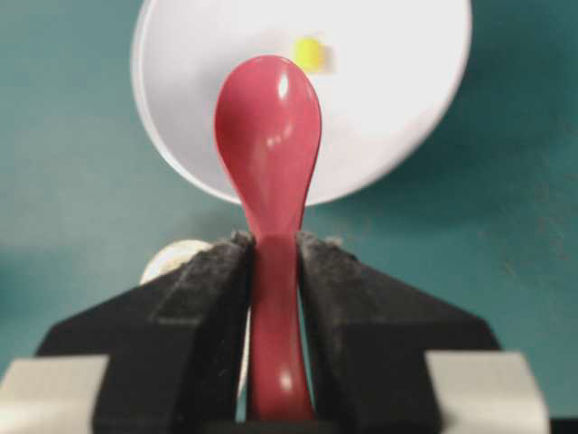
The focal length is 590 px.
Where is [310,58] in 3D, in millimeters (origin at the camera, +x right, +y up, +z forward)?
(13, 85, 299)

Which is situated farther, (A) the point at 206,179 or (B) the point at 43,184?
(B) the point at 43,184

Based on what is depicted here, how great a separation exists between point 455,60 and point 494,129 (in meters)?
0.063

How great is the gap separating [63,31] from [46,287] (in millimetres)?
164

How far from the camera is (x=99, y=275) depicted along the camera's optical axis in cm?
34.8

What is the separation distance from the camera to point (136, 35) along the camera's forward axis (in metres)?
0.360

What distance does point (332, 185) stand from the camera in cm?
25.1

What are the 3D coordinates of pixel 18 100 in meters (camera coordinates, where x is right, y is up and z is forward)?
(-0.173, 0.081, 0.380)

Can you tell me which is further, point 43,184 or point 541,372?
point 43,184

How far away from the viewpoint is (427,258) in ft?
0.968

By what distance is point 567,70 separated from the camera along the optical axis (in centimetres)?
28.9

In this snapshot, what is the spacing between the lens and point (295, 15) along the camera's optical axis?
1.022 feet

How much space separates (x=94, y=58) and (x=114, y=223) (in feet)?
0.350

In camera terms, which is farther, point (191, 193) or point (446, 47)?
point (191, 193)

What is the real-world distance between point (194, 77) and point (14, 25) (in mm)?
171

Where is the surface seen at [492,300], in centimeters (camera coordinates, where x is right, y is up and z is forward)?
(10.0, -3.6, 28.3)

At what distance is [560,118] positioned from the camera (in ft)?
0.940

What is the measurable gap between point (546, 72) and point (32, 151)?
30.3 centimetres

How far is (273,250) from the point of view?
0.157 metres

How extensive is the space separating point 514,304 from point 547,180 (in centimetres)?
6.2

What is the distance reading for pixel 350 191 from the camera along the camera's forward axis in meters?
0.241
